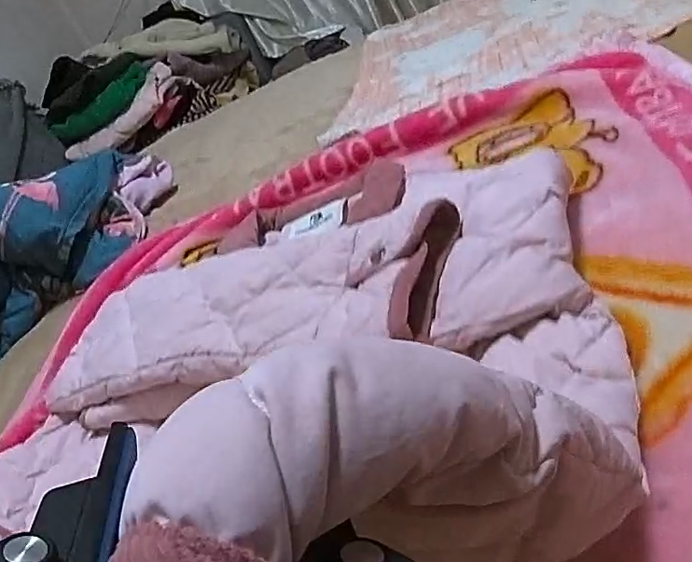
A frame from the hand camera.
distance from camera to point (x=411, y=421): 108 mm.
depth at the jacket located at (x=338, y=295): 424 mm.
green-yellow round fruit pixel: Not visible.
